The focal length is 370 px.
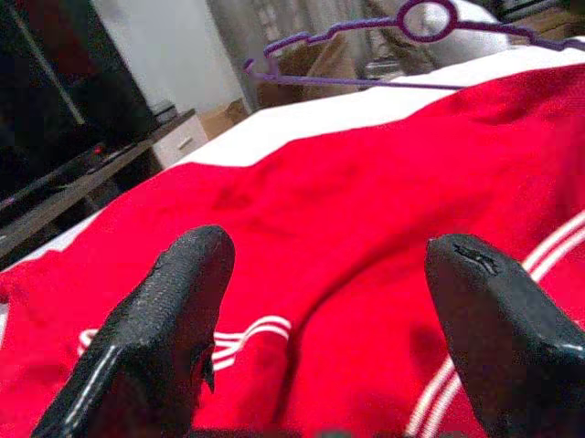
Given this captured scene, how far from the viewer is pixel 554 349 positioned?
59 mm

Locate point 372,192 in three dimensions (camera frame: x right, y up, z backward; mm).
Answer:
(48, 16, -236)

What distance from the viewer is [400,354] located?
0.439ft

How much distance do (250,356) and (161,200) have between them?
34.4cm

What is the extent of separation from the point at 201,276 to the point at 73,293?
309 mm

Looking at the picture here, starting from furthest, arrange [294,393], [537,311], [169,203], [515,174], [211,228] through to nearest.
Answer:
1. [169,203]
2. [515,174]
3. [294,393]
4. [211,228]
5. [537,311]

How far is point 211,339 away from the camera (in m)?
0.084

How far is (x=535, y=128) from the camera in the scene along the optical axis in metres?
0.212

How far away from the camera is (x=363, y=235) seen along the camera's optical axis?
0.195 meters

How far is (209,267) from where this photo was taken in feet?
0.274

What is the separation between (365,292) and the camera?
0.555ft

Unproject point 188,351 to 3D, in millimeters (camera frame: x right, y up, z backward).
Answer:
(-20, -25, -70)

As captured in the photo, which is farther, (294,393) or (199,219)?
(199,219)

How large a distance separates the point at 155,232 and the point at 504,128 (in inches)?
12.13

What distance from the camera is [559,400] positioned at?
0.058 metres

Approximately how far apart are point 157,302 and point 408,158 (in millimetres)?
206

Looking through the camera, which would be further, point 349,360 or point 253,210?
point 253,210
